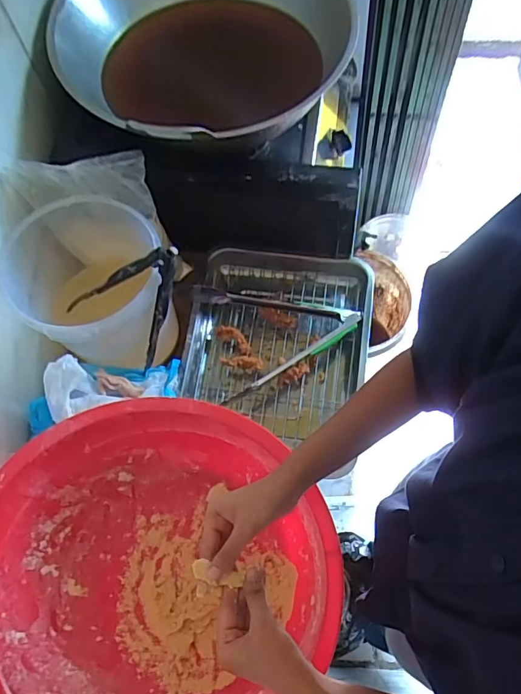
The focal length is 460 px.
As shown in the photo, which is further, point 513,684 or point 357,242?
point 357,242

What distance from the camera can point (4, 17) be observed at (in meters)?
0.74

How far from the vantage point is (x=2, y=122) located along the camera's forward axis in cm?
72.8

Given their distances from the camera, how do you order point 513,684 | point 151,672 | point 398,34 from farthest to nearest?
point 398,34, point 151,672, point 513,684

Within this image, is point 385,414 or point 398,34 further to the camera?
point 398,34

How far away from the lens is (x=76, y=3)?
0.77m

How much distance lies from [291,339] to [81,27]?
48.4 centimetres

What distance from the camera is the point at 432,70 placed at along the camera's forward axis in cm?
121.1

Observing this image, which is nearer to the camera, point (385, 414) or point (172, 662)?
point (385, 414)

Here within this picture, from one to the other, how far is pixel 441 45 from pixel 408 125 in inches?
6.94

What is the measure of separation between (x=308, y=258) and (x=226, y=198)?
0.16 meters

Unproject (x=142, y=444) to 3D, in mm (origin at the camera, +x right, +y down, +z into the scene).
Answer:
(-153, 145, 625)

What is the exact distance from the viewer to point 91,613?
59.5 cm

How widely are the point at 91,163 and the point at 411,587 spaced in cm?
62.4

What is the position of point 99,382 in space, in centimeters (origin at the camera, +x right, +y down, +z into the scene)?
(-21.9, 7.0, 68.8)

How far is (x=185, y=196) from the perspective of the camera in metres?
0.78

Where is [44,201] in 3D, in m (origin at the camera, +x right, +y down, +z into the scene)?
(-0.274, -0.164, 0.723)

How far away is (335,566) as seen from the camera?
17.96 inches

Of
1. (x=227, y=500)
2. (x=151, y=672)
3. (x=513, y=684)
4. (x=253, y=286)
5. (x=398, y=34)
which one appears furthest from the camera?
(x=398, y=34)

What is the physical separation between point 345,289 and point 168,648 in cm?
62.9

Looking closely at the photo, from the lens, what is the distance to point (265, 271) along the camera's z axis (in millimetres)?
843

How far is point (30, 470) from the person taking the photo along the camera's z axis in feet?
1.84

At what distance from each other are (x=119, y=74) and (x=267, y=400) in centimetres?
63.2
